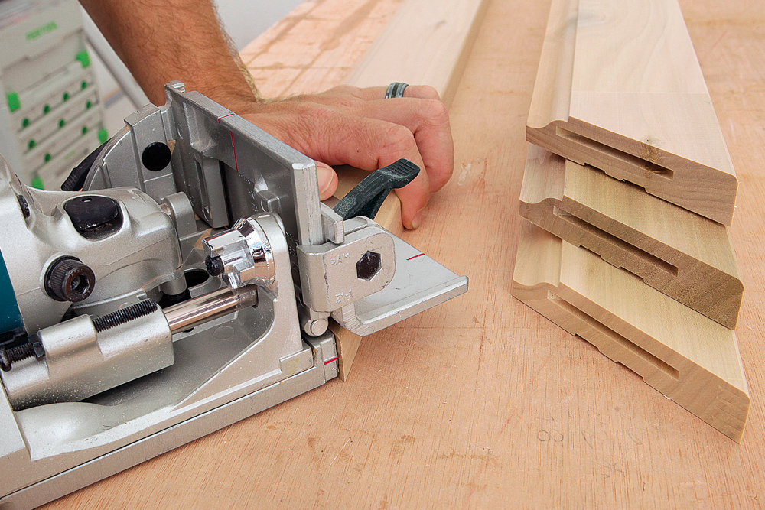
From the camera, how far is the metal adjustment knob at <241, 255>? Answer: 0.364m
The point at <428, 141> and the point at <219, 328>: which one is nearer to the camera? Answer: The point at <219, 328>
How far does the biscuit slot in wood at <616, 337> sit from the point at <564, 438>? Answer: 0.065m
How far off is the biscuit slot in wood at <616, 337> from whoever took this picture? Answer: 0.425m
